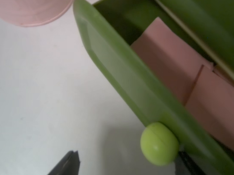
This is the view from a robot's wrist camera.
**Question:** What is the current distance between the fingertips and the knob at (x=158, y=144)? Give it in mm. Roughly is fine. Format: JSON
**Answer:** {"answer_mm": 29}

